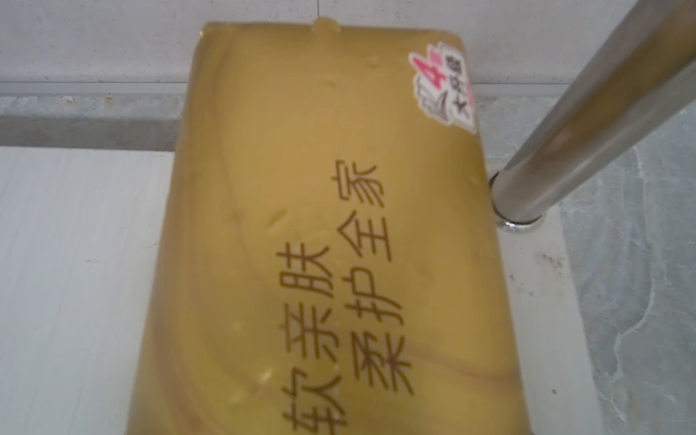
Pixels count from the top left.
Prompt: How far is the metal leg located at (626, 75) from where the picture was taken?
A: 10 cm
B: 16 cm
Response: A

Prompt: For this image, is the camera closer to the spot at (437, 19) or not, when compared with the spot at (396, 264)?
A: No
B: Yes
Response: A

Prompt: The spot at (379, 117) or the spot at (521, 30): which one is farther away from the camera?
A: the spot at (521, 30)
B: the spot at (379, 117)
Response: A

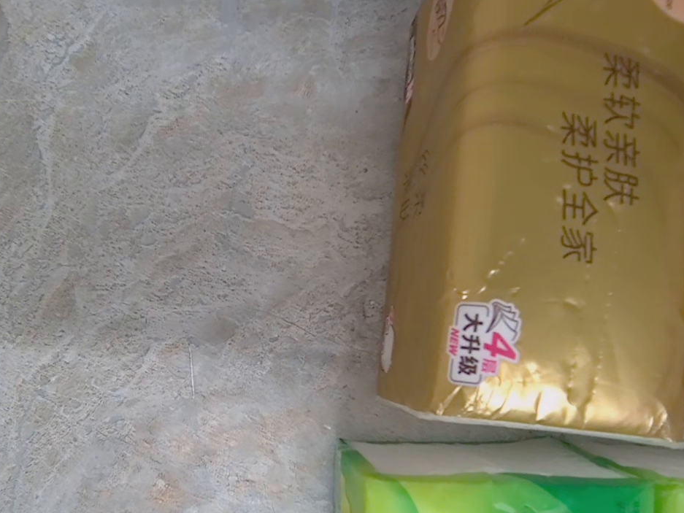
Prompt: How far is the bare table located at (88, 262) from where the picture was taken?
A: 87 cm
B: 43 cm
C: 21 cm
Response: C

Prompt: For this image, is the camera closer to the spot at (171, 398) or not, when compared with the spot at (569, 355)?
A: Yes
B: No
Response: B

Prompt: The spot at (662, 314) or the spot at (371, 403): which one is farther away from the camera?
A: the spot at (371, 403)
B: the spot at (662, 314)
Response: A

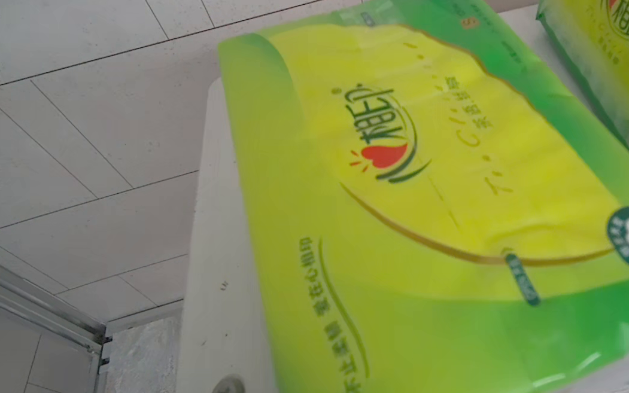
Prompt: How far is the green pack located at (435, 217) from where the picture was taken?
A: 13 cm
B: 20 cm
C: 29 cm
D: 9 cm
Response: D

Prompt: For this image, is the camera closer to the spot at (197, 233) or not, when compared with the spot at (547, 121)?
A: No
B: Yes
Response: A

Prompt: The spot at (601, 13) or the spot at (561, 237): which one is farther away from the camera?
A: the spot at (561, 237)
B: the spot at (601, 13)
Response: B

